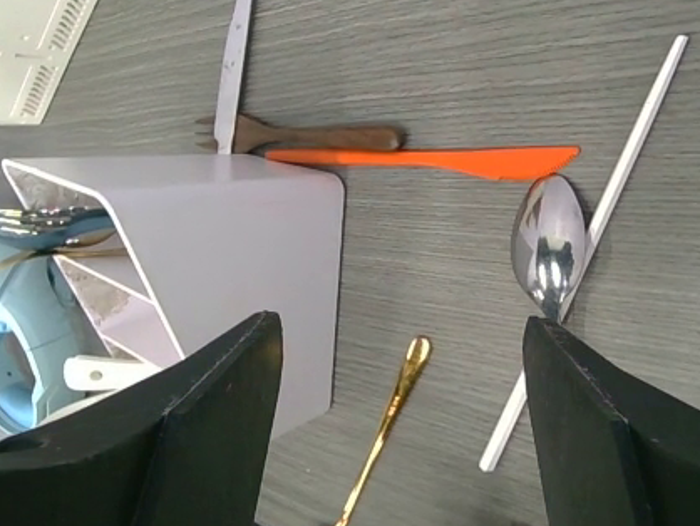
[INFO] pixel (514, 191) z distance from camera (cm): 28.2
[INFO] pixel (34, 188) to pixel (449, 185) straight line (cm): 19.7
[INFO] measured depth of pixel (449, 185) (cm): 30.5
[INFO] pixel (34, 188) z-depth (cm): 32.3
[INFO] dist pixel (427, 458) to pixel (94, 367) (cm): 18.7
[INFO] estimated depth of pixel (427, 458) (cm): 34.4
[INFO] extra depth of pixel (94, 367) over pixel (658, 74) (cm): 14.1
